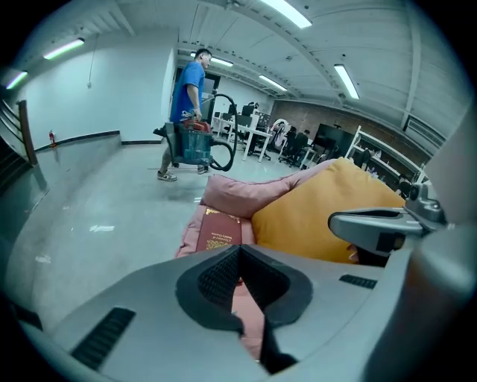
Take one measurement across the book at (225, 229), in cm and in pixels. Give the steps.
Physical size: about 16.7 cm
Endpoints: (200, 229), (241, 229)
Size in the image = 241 - 200 = 41 px
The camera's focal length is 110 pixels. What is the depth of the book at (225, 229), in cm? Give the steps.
Distance = focal length * physical size / size in the image = 110 * 16.7 / 41 = 44.8 cm
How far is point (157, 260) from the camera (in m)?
0.63
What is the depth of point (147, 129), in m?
2.07
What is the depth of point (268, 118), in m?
2.20
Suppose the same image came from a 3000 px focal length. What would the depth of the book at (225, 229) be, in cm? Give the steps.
Distance = focal length * physical size / size in the image = 3000 * 16.7 / 41 = 1222.0 cm
